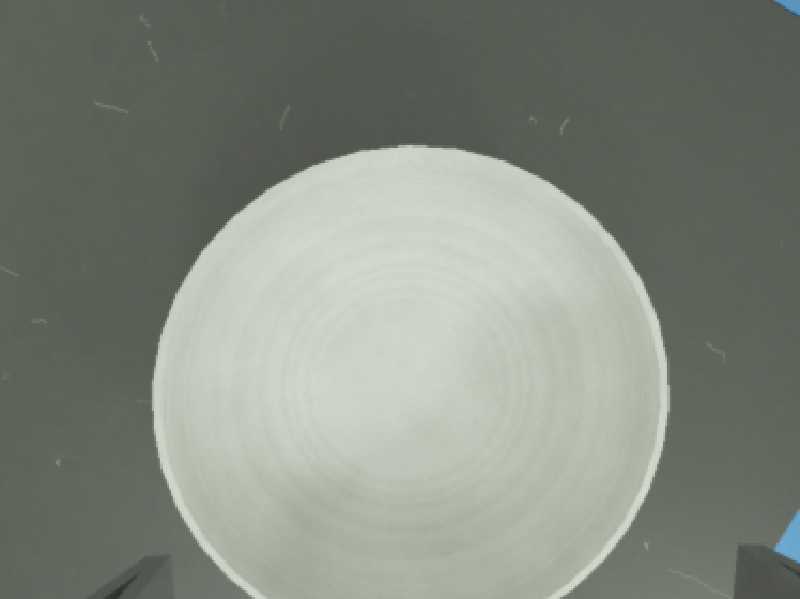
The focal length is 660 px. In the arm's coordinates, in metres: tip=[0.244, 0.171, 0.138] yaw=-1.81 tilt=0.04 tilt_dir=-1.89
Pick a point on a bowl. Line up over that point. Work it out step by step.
Bowl: pixel (409, 396)
Spot straight below the gripper: (403, 383)
Gap right in the image ≈ 0.003 m
Gap up in the image ≈ -0.005 m
Image right, in the arm's axes = (cos(yaw), sin(yaw)) = (cos(-1.81), sin(-1.81)) = (-0.237, -0.972)
Image up, in the arm's axes = (-sin(yaw), cos(yaw)) = (0.972, -0.237)
Move = gap right * image right + gap up * image up = 0.003 * (-0.237, -0.972) + (-0.005) * (0.972, -0.237) = (-0.006, -0.002) m
New position = tip + move = (0.244, 0.171) + (-0.006, -0.002) = (0.238, 0.169) m
Distance to move = sqrt((-0.006)^2 + (-0.002)^2) = 0.006 m
Lined up before the move (within 0.02 m)? 0.006 < 0.02, so yes
